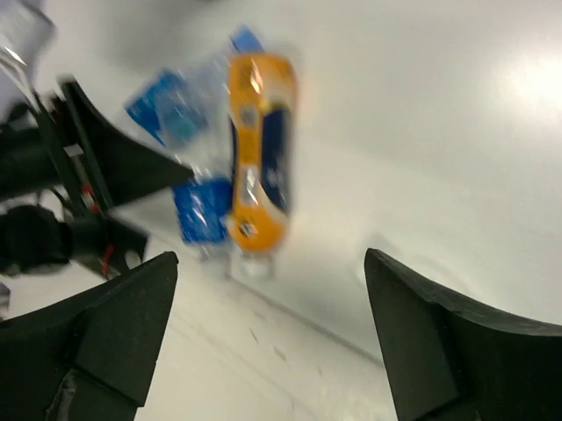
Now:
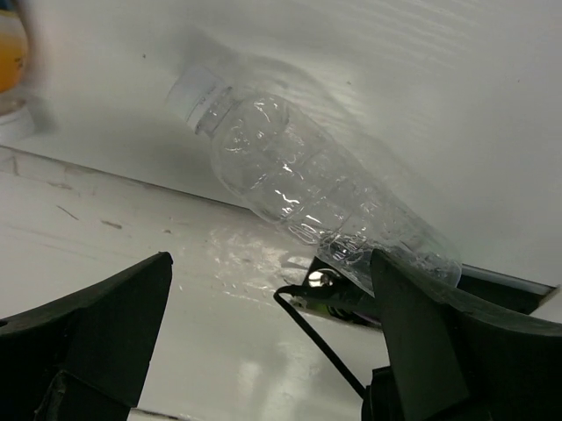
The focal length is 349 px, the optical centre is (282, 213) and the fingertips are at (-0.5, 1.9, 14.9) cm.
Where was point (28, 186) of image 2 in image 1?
[239, 312]
